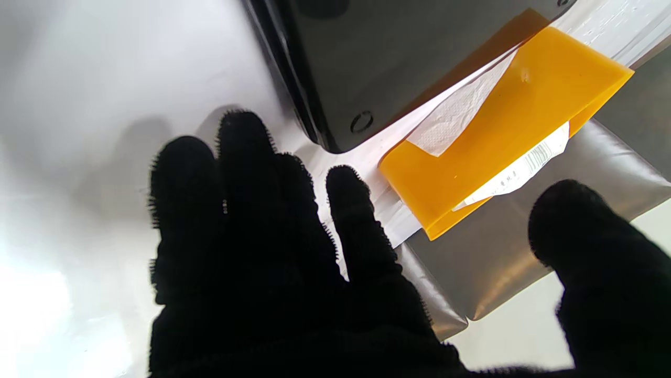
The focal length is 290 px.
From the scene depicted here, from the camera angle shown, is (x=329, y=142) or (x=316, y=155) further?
(x=316, y=155)

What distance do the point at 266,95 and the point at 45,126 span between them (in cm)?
6.7

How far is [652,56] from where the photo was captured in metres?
0.481

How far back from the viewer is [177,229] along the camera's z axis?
0.272 ft

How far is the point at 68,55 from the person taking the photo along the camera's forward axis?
71mm

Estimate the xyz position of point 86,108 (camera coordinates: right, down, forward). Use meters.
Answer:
(-0.072, -0.024, 0.083)

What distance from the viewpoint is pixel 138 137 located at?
9.8 centimetres

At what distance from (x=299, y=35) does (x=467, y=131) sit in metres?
0.151

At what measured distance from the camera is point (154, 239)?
14.4cm

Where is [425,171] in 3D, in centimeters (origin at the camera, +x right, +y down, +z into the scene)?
(6.3, -1.3, 19.9)

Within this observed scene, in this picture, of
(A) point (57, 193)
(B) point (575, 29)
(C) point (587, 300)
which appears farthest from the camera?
(B) point (575, 29)

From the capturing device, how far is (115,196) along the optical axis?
11.1 cm

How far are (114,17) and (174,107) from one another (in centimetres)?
3.1

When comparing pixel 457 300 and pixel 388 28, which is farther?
pixel 457 300

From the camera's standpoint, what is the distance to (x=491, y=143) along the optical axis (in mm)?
186

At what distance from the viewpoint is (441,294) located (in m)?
0.519

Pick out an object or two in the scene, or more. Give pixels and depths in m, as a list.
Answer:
- lid [367,58]: 0.103 m

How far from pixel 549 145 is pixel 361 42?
8.41 inches
